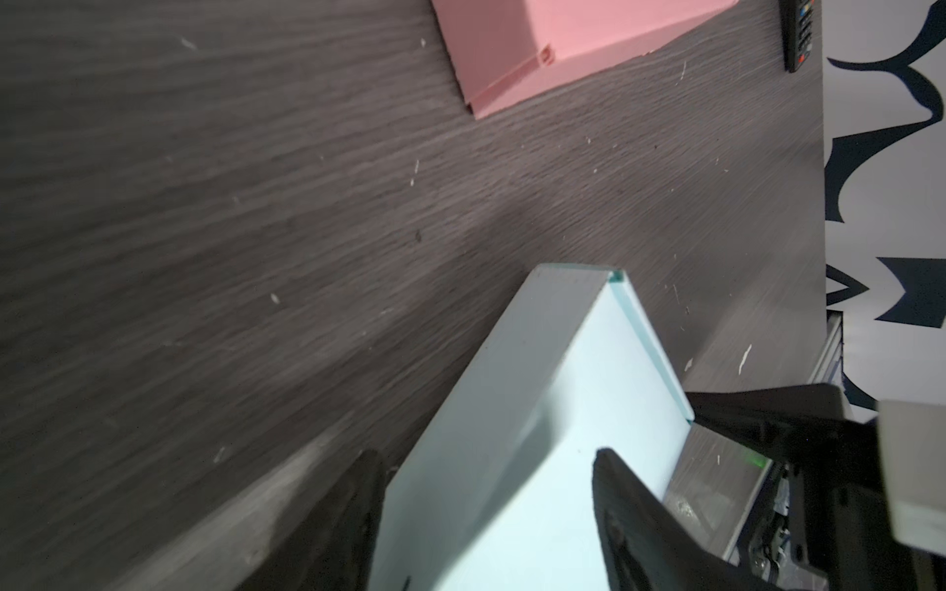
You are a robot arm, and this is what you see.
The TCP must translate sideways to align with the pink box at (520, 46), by 12 millimetres to the right.
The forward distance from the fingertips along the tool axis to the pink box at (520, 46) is 57 millimetres.
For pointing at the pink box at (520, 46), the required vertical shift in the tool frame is up.
